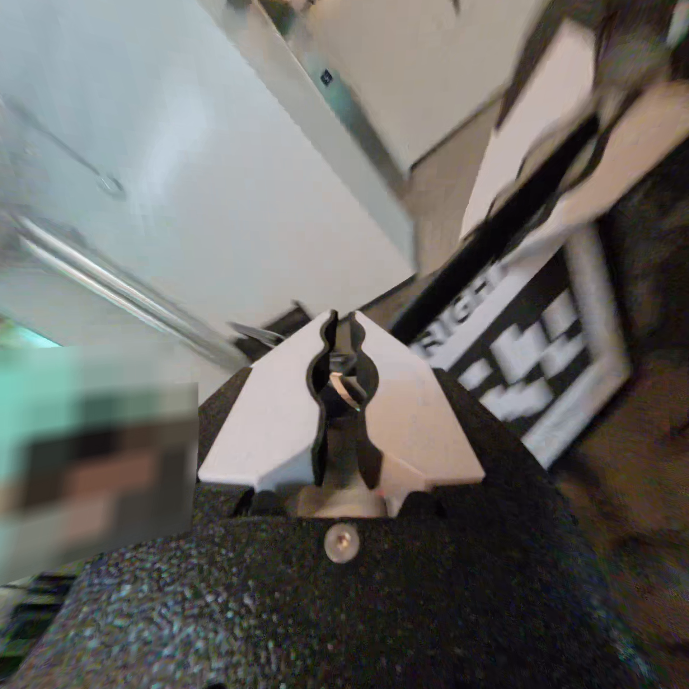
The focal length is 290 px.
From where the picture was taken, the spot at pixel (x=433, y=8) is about 3.18 m away.
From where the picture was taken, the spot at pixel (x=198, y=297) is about 2.97 m away.
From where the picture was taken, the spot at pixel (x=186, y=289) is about 2.92 m away.
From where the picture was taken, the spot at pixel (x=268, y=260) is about 2.52 m away.
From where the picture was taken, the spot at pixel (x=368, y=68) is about 3.61 m away.
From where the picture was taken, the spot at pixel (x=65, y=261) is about 2.70 m away.
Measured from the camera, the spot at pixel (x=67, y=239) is 2.54 m away.
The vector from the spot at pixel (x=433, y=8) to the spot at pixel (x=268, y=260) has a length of 3.45 m.
